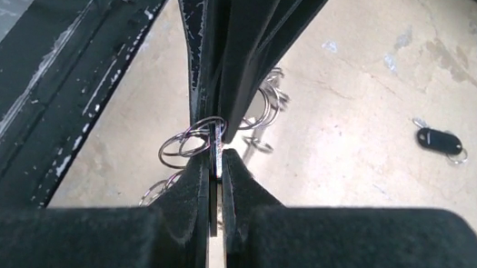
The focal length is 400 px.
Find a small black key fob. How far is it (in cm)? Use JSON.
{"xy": [440, 142], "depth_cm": 39.9}
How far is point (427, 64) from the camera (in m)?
0.443
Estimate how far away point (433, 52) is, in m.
0.452
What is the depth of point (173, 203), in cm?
9.0
